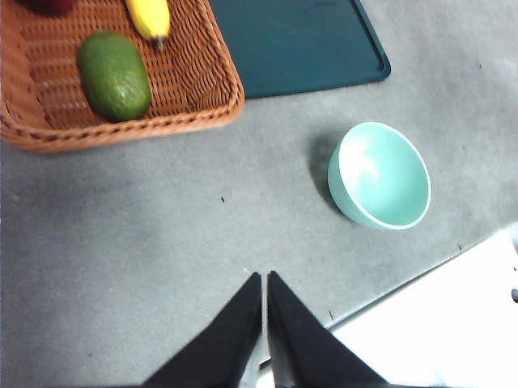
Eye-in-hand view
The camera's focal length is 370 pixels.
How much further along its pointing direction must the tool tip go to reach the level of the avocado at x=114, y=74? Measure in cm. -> The avocado at x=114, y=74: 20.1cm.
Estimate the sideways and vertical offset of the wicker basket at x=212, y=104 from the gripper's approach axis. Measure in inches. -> It's 2.0in to the left and 1.2in up.
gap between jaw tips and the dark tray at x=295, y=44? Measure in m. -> 0.415m from the fingertips.
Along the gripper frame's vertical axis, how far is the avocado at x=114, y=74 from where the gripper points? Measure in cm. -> The gripper should go 5.8cm up.
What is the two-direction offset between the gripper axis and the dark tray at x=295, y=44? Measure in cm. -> Move 3.8cm to the right and 8.6cm up.
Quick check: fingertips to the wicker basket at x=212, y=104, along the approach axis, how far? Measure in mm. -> 246mm forward.
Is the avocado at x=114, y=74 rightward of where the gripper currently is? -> No
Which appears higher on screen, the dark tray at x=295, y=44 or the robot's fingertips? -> The dark tray at x=295, y=44 is higher in the photo.
